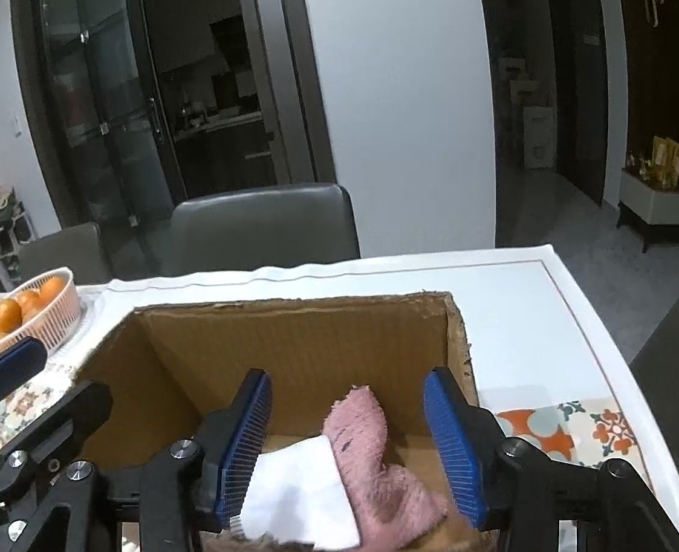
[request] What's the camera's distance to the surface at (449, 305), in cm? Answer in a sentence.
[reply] Looking through the camera, the surface at (449, 305) is about 19.7 centimeters away.
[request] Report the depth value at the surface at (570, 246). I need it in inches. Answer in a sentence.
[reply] Measured from the camera, the surface at (570, 246) is 72.0 inches away.
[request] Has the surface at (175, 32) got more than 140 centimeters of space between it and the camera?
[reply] yes
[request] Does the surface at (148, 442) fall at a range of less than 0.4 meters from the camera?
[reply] yes
